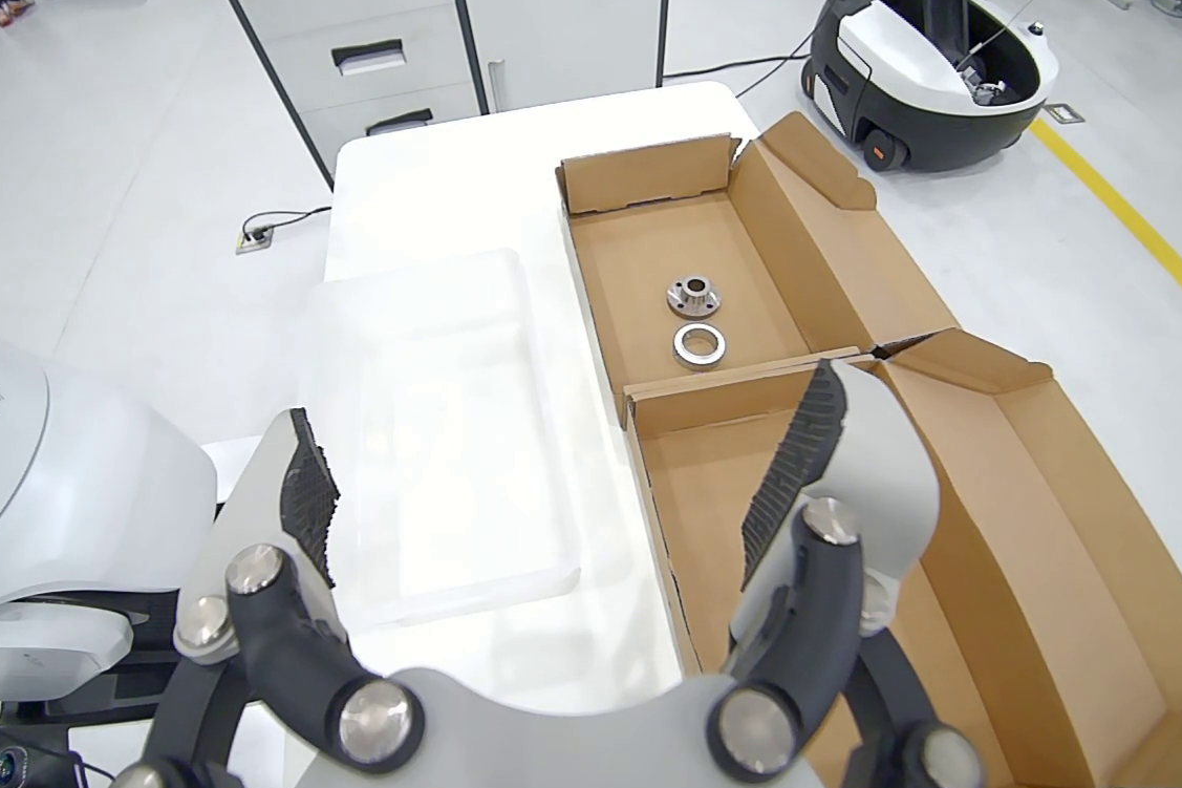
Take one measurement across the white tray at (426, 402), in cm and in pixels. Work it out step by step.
Physical span ~ 33.1 cm
Edge pixels: (397, 271), (466, 612)
Span in pixels = sqrt((466 - 397)**2 + (612 - 271)**2) = 348 px
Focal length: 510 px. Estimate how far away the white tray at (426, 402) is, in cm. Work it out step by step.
Distance = focal length * physical span / span in pixels = 510 * 33.1 / 348 = 48.5 cm
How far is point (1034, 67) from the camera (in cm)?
136.0
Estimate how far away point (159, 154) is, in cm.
193.1
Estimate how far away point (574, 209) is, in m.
0.615
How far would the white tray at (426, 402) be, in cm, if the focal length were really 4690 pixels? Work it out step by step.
Distance = focal length * physical span / span in pixels = 4690 * 33.1 / 348 = 446.1 cm
